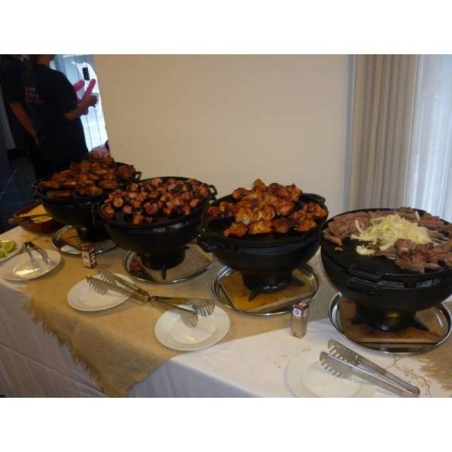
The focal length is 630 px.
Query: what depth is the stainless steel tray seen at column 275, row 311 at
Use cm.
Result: 176
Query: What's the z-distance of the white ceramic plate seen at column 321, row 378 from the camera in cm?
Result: 152
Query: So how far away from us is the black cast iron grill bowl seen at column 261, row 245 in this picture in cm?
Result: 165
